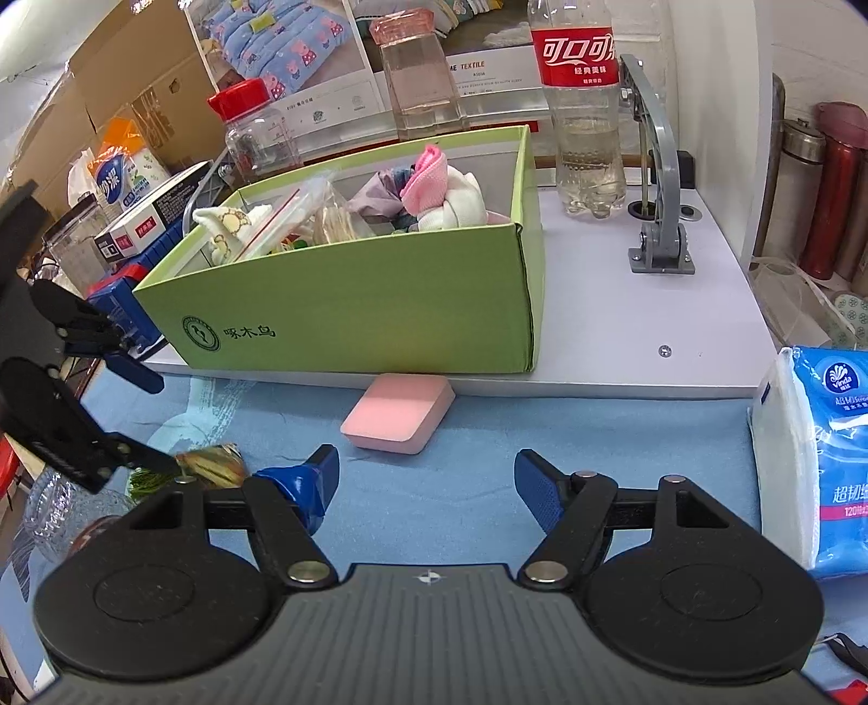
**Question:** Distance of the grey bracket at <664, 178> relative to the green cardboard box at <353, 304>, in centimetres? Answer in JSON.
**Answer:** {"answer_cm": 19.3}

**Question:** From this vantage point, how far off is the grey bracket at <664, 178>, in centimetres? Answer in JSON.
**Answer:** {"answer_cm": 19.2}

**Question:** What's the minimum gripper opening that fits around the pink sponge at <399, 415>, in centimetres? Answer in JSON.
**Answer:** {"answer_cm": 4.6}

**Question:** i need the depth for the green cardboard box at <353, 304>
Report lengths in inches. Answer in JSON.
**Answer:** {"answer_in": 8.0}

